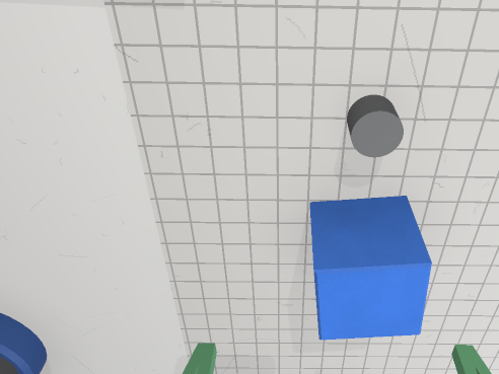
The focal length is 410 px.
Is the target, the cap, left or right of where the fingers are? right
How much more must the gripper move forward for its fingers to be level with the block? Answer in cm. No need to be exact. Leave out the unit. 6
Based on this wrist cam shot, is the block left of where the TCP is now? No
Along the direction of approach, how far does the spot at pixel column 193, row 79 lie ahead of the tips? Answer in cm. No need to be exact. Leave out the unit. 10
